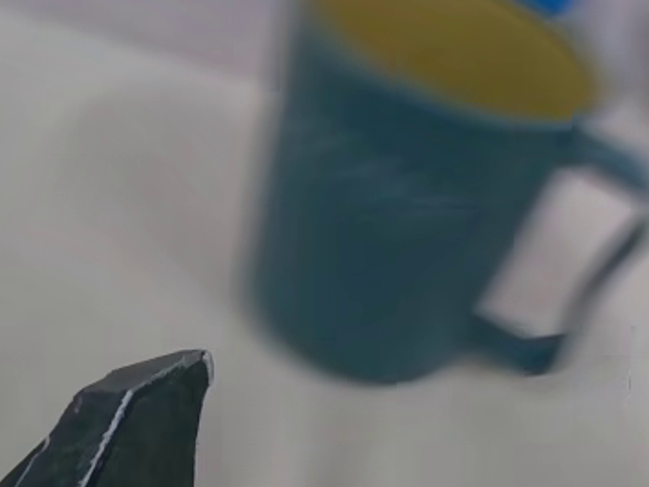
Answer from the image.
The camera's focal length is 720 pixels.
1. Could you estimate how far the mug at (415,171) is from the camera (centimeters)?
~15.2 centimeters.
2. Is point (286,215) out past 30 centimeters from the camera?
No.
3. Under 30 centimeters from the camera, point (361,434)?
Yes.
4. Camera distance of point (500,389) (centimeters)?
~20.4 centimeters.
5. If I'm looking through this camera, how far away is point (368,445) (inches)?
~7.3 inches.
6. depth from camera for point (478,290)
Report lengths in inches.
~7.0 inches.
